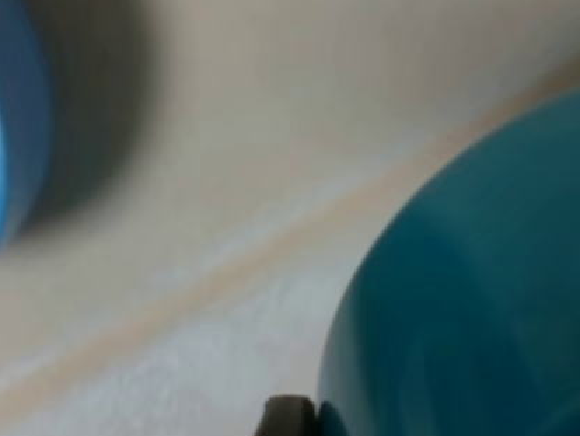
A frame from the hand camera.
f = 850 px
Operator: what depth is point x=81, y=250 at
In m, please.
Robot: 0.253 m or so.
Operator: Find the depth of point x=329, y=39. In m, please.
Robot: About 0.234 m.
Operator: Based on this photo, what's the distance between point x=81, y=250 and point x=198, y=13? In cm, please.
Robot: Around 7.7 cm, point to point.
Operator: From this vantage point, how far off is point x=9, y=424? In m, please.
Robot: 0.267 m from the camera.
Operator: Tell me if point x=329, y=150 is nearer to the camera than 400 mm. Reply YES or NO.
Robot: YES.
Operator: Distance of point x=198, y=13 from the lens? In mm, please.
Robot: Approximately 235 mm.
